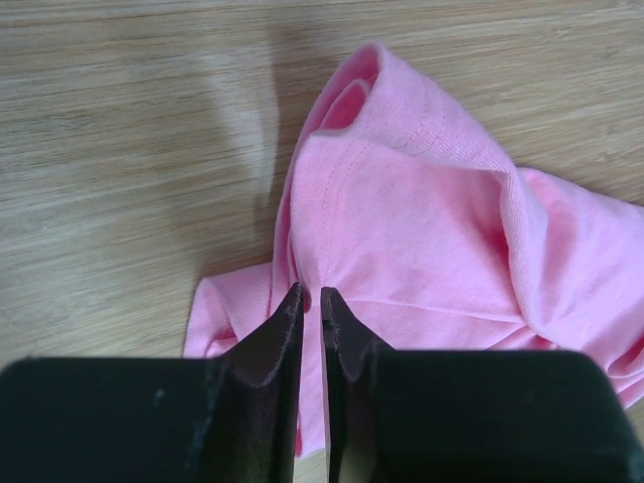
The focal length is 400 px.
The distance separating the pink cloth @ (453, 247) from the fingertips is 0.07 m.
